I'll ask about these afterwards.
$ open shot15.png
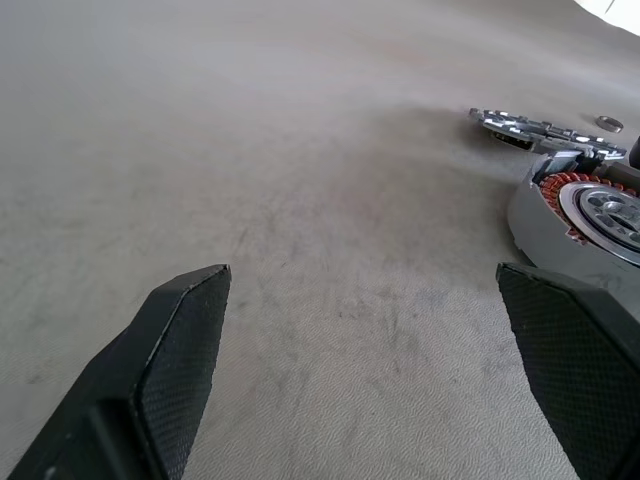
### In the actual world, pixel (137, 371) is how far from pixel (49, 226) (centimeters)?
Approx. 11.3 centimeters

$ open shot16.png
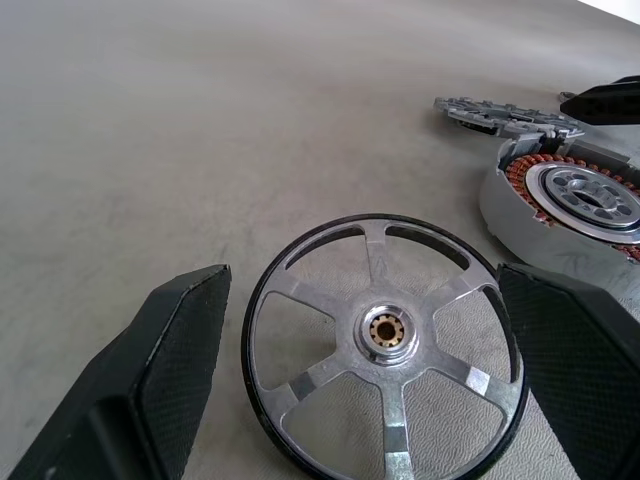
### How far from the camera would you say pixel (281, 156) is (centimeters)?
Approx. 21.2 centimeters

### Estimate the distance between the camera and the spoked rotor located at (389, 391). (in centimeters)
Approx. 11.0 centimeters

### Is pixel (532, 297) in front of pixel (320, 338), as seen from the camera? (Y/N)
Y

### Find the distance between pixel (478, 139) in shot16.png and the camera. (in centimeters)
Approx. 25.3 centimeters

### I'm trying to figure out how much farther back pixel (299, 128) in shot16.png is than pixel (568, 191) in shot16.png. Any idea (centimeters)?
Approx. 5.2 centimeters

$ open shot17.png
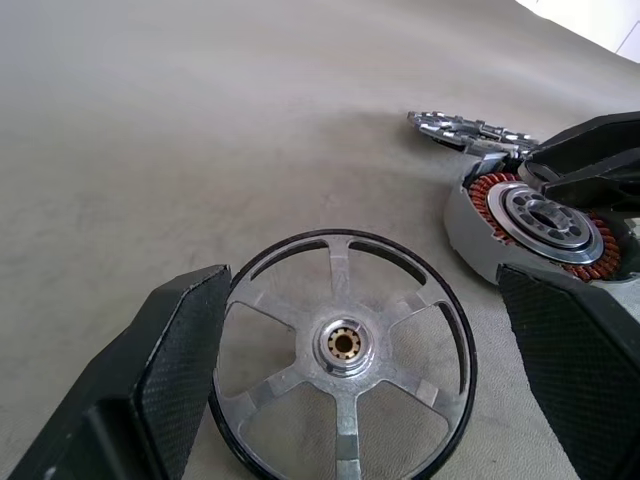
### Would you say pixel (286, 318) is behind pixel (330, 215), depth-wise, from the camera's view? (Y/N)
N

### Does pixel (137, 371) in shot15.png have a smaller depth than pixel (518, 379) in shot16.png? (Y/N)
Y

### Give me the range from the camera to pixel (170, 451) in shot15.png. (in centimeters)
Approx. 6.6 centimeters

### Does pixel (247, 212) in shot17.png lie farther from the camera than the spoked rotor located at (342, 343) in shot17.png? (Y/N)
Y

